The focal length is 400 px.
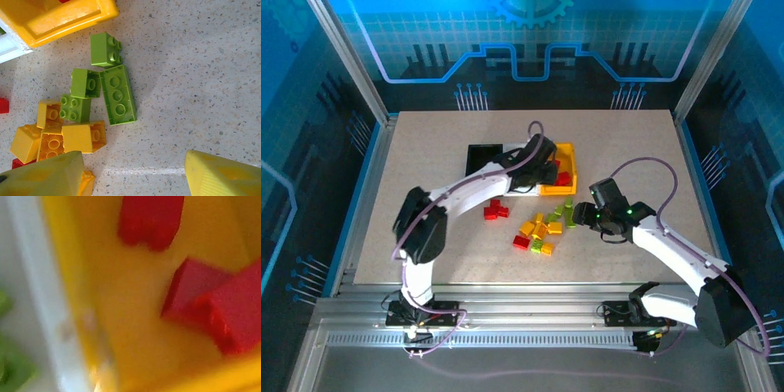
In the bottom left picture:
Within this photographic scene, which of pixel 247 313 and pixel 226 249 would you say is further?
pixel 226 249

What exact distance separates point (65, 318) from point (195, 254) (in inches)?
4.45

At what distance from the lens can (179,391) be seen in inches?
7.19

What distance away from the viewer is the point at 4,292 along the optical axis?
21.0 cm

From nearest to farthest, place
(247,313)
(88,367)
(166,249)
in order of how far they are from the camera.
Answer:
(88,367), (247,313), (166,249)

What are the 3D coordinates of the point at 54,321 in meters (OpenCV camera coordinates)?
(-0.027, 0.010, 0.151)

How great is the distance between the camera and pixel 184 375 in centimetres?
18.8

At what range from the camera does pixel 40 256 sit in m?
0.156

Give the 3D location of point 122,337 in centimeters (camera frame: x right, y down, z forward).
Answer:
(-0.4, 2.5, 22.7)

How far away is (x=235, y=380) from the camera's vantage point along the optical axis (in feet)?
0.620

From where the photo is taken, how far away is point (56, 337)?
0.494 ft

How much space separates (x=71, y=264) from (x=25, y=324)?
0.084 m

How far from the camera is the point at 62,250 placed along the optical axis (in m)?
0.156

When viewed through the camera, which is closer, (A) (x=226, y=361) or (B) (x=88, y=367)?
(B) (x=88, y=367)

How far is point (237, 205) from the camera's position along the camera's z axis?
238 mm

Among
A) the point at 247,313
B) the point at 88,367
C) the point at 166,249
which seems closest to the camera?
the point at 88,367

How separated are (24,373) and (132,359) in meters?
0.056

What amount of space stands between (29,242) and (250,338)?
0.325 ft

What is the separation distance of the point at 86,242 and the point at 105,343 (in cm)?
9.8

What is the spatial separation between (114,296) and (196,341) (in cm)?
5.4

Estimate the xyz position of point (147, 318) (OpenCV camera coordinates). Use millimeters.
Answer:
(10, 14, 230)

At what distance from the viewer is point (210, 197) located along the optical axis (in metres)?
0.246

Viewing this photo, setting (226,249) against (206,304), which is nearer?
(206,304)
